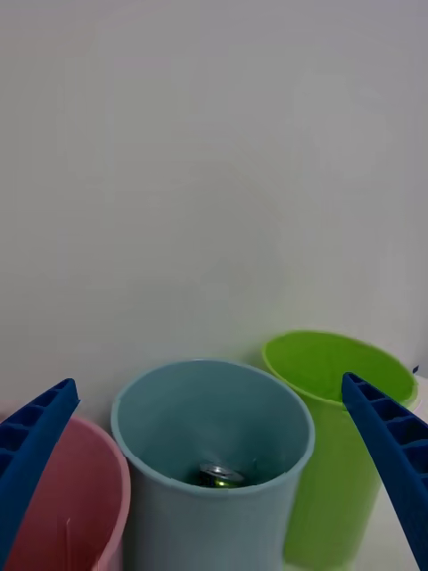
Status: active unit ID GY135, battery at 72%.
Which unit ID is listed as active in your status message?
GY135

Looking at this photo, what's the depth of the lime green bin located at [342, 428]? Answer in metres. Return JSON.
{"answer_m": 0.323}

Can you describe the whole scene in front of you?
Three open bins stand in a row against a plain, light-colored wall: a pink one on the left, a light blue one in the middle and a lime green one on the right. A shiny metallic object with some green on it sits inside the middle bin. My blue gripper fingers reach in from the left and right edges of the view.

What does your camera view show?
It shows three colored open-topped bins lined up in front of a plain pale wall, with blue gripper fingers at both sides.

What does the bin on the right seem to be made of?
It seems to be made of plastic.

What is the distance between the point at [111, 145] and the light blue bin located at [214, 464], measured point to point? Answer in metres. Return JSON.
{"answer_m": 0.331}

